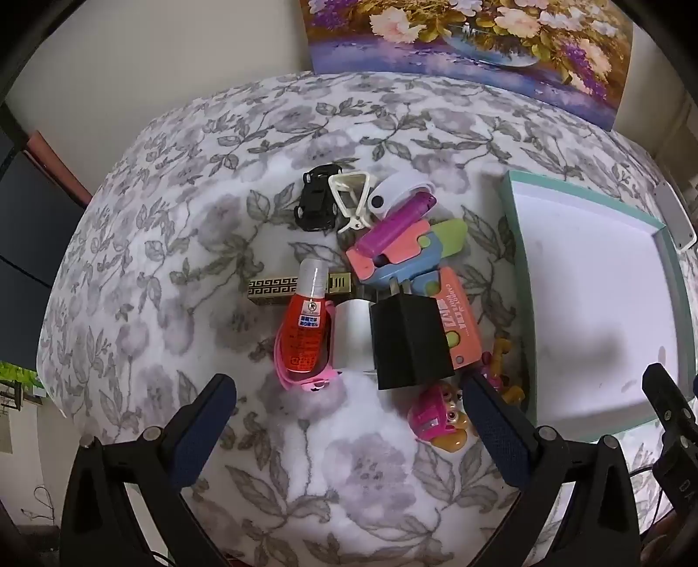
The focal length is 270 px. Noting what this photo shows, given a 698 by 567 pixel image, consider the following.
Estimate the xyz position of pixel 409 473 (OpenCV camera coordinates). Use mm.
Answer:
(42, 119, 151)

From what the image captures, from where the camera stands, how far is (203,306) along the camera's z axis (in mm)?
217

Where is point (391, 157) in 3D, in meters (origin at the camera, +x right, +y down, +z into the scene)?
(0.046, -0.148, 0.248)

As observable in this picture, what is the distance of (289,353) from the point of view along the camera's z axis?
0.171 m

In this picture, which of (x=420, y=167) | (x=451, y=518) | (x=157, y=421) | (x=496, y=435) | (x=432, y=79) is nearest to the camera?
(x=496, y=435)

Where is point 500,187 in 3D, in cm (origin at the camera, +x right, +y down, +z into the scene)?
(15.1, -11.1, 21.8)

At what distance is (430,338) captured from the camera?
144 mm

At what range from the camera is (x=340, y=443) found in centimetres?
16.6

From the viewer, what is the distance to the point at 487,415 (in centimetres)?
8.3

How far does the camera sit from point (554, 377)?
15.4 centimetres

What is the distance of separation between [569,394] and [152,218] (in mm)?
490

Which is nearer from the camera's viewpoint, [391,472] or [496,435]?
[496,435]

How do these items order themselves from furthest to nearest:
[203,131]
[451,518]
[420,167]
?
1. [203,131]
2. [420,167]
3. [451,518]

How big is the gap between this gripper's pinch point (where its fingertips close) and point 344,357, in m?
0.025

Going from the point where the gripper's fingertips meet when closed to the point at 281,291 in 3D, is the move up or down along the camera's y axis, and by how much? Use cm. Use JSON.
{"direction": "up", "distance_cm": 4.1}

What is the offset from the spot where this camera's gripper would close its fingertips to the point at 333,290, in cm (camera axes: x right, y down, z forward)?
(-1.0, -4.1, 5.4)

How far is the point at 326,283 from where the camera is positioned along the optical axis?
173 mm

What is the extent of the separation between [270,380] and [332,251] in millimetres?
114

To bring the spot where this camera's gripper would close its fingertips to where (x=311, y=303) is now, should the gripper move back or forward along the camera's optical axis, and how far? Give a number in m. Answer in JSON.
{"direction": "forward", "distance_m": 0.035}

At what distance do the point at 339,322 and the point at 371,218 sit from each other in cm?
8.6

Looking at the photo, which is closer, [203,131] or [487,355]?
[487,355]

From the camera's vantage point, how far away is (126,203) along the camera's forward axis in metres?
0.312

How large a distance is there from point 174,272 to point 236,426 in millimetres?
168

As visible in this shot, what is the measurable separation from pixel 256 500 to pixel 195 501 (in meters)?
0.068

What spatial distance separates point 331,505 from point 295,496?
0.089ft

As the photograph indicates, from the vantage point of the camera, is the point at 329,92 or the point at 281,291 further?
the point at 329,92

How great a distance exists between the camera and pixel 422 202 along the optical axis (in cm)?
19.2
